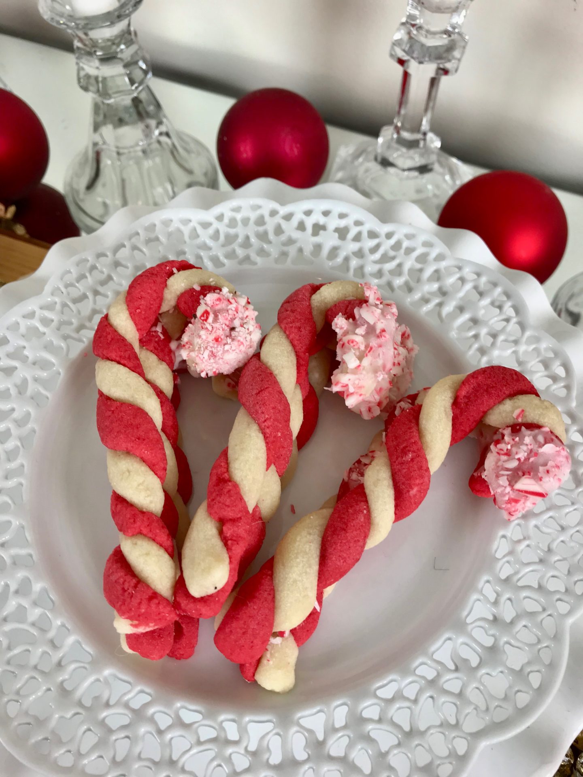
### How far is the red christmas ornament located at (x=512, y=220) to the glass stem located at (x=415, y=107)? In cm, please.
Just about 7.5 cm.

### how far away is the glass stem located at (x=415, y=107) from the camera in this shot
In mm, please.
Close to 445 mm.

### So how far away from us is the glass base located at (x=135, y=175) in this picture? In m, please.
Its depth is about 0.473 m.

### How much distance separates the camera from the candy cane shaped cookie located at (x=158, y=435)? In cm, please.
35.3 cm or so.

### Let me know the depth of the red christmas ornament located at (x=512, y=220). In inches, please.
It's about 16.4 in away.

